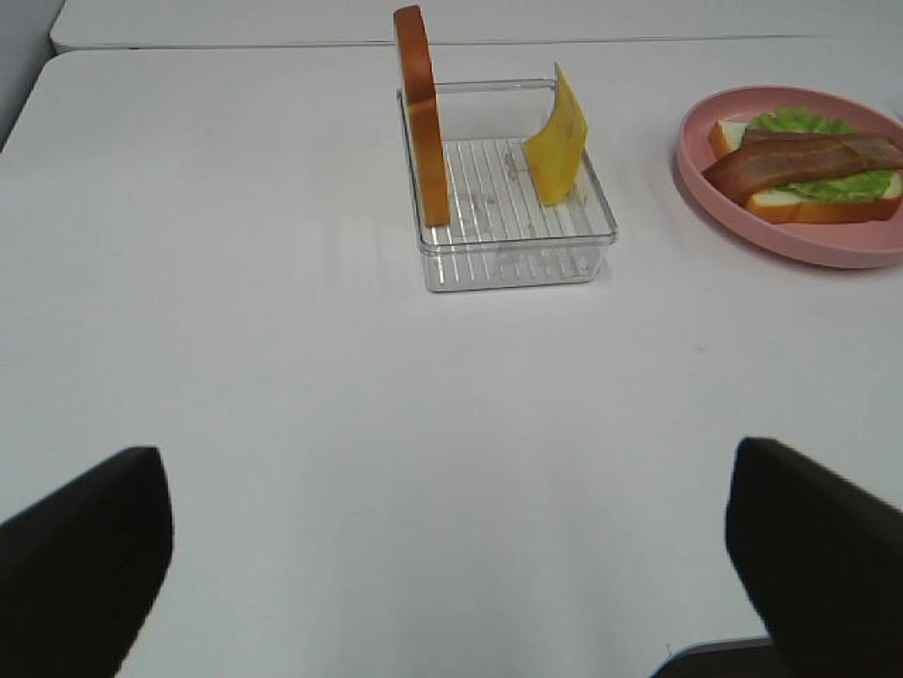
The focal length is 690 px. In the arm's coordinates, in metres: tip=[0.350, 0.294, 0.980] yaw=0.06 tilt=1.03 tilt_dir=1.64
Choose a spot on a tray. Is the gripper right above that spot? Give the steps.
Tray: pixel (515, 262)
Going straight down, the gripper lands: below the picture
Gap right in the picture ≈ 0.050 m
Gap up in the picture ≈ 0.262 m
Picture right, in the arm's axes = (cos(yaw), sin(yaw)) = (cos(0.06), sin(0.06)) = (0.998, 0.060)
Picture up, in the arm's axes = (-sin(yaw), cos(yaw)) = (-0.060, 0.998)
Move = gap right × picture right + gap up × picture up = 0.050 × (0.998, 0.060) + 0.262 × (-0.060, 0.998) = (0.034, 0.264) m
Goal = tip + move = (0.350, 0.294) + (0.034, 0.264) = (0.384, 0.558) m
Length of the move = √(0.034² + 0.264²) = 0.266 m
Lined up (within 0.02 m)? 0.266 ≥ 0.02, so no
